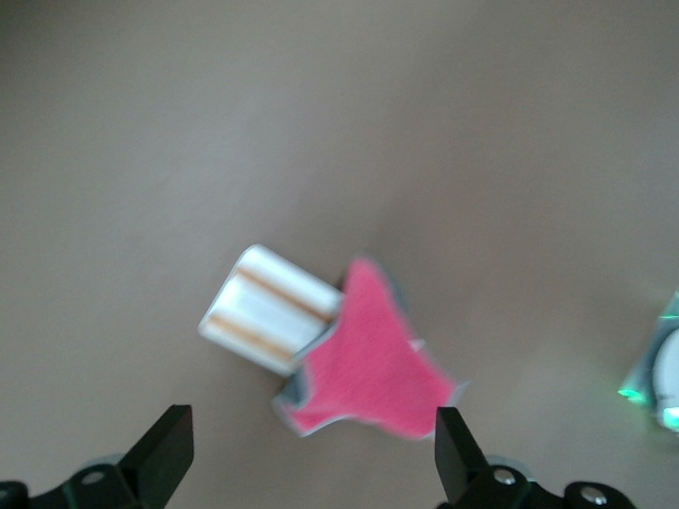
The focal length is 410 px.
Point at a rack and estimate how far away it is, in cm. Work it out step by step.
Location: (270, 306)
Endpoints: (246, 356), (298, 267)
Size in the image = √((298 − 246)² + (356 − 267)²) = 103 px
True size ≈ 11.2 cm
Distance from the camera = focal length × true size ÷ size in the image = 410 × 11.2 ÷ 103 = 44.6 cm
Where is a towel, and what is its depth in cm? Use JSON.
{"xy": [369, 366], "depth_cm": 39.2}
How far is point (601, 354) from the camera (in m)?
0.57
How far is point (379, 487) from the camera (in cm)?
49.2
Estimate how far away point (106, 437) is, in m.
0.42
